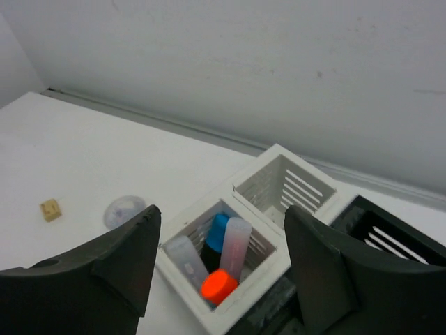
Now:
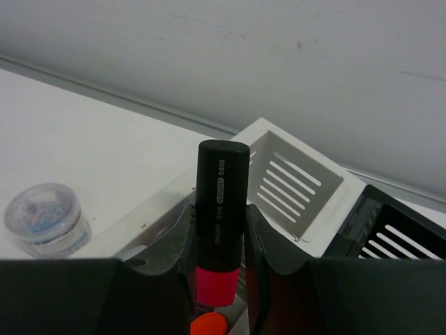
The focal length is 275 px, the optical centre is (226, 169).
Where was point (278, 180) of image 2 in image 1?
[293, 191]
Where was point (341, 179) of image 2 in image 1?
[334, 190]
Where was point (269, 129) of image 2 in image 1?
[281, 153]
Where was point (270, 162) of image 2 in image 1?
[285, 177]
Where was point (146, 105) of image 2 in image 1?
[199, 130]
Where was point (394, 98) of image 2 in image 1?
[413, 113]
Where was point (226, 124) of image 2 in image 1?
[265, 142]
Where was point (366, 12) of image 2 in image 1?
[374, 44]
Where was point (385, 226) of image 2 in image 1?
[373, 227]
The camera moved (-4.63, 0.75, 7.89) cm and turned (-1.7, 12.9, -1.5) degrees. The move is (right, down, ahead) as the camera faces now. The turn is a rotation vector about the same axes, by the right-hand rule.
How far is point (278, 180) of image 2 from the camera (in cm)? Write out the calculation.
Match in image 1: (293, 191)
Lens distortion: small
Without the rotation = (293, 191) rotated by (1.7, -12.9, 1.5) degrees = (229, 183)
Parallax in x = 229 - 278 = -49 px
Pixels from centre = 229 - 226 = 3 px
Depth = (focal length * move right - pixels from centre * move ahead) / parallax = (275 * (-4.63) - 3 * 7.89) / (-49) = (-1273.25 - 23.67) / (-49) = -1296.92 / (-49) = 26.5 cm
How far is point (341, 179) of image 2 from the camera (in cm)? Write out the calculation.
Match in image 1: (334, 190)
Lens distortion: small
Without the rotation = (334, 190) rotated by (1.7, -12.9, 1.5) degrees = (267, 183)
Parallax in x = 267 - 341 = -74 px
Pixels from centre = 267 - 226 = 41 px
Depth = (focal length * move right - pixels from centre * move ahead) / parallax = (275 * (-4.63) - 41 * 7.89) / (-74) = (-1273.25 - 323.49) / (-74) = -1596.74 / (-74) = 21.6 cm
